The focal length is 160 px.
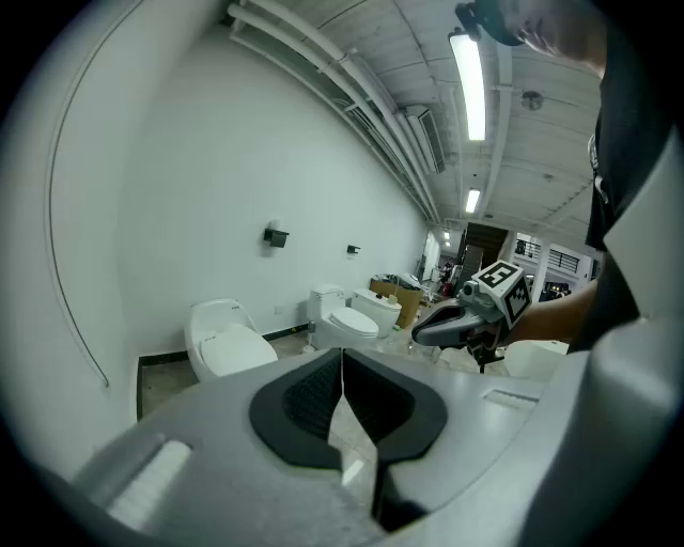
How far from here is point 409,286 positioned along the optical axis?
2576 millimetres

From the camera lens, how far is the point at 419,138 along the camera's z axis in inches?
63.65

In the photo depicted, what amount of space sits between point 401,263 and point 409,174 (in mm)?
2059

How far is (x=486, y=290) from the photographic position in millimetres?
203

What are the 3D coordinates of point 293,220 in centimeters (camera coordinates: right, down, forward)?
(-43.8, -46.5, 142.2)

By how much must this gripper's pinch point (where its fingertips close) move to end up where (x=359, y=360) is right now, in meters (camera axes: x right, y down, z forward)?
(0.003, 0.000, -0.022)

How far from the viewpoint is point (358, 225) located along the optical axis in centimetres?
218.4

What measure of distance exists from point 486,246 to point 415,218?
263.0 centimetres

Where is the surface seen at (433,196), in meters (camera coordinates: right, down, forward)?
(2.407, -1.952, 3.647)

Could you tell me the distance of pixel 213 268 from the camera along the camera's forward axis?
1.00m

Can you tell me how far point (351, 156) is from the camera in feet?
5.68

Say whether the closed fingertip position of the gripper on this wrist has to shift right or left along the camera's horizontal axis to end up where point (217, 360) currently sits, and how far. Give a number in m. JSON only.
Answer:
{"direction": "left", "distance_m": 0.621}

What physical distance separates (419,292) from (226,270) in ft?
8.69

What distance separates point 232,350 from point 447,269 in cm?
634.9

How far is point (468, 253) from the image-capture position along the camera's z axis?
405.8 cm

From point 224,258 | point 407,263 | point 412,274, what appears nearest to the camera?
point 224,258

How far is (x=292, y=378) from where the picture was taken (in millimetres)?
69

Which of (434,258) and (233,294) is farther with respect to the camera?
(434,258)

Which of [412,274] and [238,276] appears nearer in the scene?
[238,276]

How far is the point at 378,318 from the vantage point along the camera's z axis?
2024 millimetres

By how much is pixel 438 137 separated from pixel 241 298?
284.9 centimetres

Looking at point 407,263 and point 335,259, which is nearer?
point 335,259

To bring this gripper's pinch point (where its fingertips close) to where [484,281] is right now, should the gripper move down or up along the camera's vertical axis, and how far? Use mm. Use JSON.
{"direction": "up", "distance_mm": 35}

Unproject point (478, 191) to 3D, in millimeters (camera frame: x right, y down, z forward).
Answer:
(2370, -1368, 2118)

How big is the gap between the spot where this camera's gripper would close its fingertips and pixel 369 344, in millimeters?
1404

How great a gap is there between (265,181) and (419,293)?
8.603ft

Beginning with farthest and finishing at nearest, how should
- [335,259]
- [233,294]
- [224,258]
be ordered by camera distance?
[335,259] > [233,294] > [224,258]
